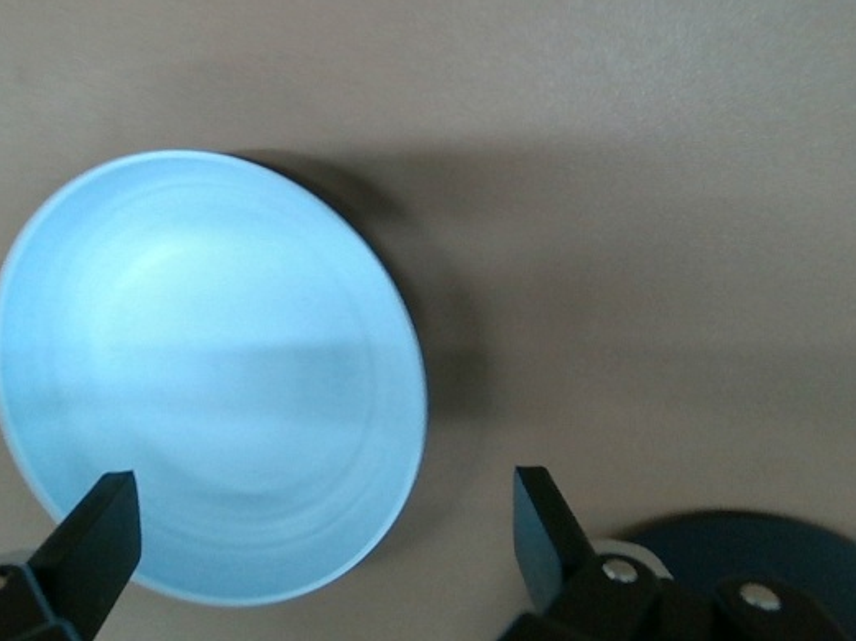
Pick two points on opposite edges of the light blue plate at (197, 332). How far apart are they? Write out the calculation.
Actual size ≈ 19.9 cm
Edge pixels: (22, 233), (394, 516)
Apparent size = sqrt((394 - 22)^2 + (516 - 233)^2) = 467 px
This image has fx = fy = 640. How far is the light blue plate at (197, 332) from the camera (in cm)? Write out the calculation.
Distance = focal length * actual size / apparent size = 640 * 19.9 / 467 = 27.3 cm
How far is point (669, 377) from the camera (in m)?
0.247
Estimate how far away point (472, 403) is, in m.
0.271
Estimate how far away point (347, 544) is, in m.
0.269
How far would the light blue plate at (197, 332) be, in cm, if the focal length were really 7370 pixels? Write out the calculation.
Distance = focal length * actual size / apparent size = 7370 * 19.9 / 467 = 314.1 cm
